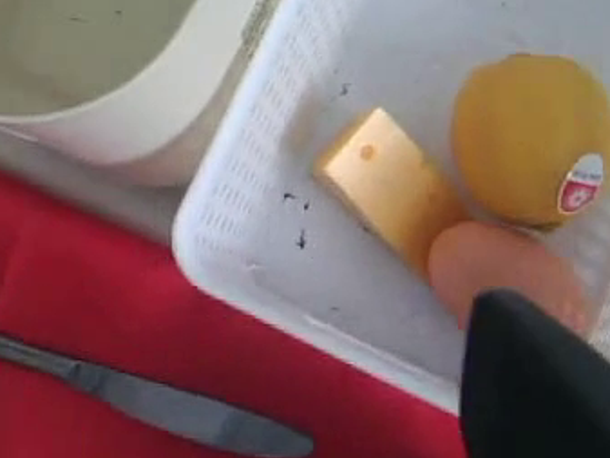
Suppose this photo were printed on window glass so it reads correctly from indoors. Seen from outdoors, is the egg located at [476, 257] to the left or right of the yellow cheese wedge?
Left

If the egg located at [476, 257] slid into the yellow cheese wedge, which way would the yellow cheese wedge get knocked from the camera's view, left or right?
Left

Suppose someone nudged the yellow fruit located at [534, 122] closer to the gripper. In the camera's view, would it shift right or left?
Left

